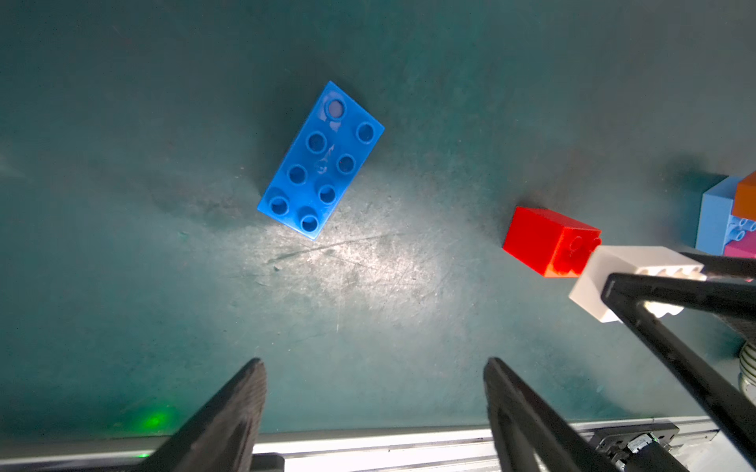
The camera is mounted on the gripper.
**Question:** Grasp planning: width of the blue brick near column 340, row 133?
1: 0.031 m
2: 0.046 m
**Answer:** 1

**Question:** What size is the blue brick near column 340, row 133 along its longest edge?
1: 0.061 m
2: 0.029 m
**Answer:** 1

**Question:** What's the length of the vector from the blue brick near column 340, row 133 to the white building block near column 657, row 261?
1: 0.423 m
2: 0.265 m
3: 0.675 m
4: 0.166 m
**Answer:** 4

